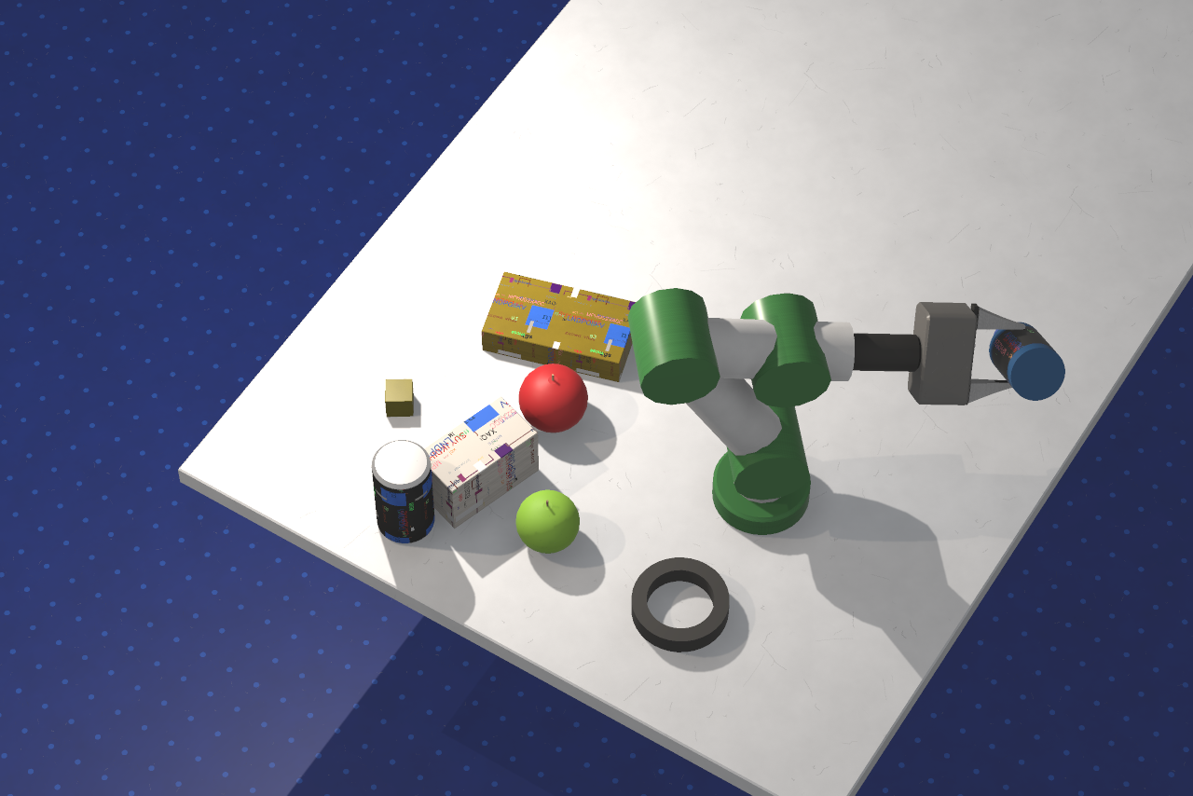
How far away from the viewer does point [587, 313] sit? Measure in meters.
3.83 meters
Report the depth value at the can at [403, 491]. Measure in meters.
3.60 meters
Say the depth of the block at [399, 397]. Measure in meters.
3.77 meters
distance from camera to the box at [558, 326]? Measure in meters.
3.82 meters
